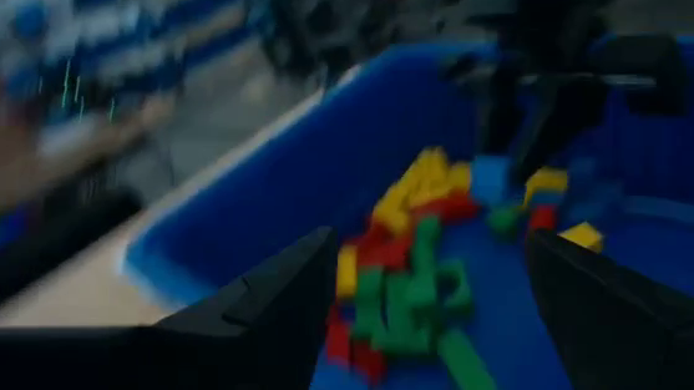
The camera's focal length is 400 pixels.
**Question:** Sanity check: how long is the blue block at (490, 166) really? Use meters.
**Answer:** Approx. 0.036 m.

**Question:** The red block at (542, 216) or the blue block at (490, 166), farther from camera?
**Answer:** The red block.

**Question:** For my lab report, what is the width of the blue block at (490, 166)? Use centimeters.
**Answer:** Approx. 2.5 cm.

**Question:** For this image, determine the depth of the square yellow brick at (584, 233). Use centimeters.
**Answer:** Approx. 44.9 cm.

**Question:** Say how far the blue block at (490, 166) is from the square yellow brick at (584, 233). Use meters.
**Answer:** Approx. 0.219 m.

